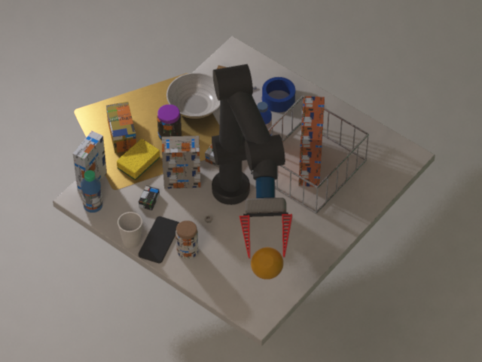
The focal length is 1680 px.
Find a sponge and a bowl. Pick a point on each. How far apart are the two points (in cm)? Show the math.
Sponge: pixel (138, 159), depth ≈ 483.7 cm
Bowl: pixel (193, 95), depth ≈ 502.5 cm
Offset across the image ≈ 24.8 cm
Depth offset = 502.5 - 483.7 = 18.8 cm
Total distance = √(offset across the image² + depth offset²) = √(24.8² + 18.8²) = 31.1 cm
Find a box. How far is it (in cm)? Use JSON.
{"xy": [148, 197], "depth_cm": 476.0}
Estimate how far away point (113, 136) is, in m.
4.838
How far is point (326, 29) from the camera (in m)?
6.137
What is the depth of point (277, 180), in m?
4.777
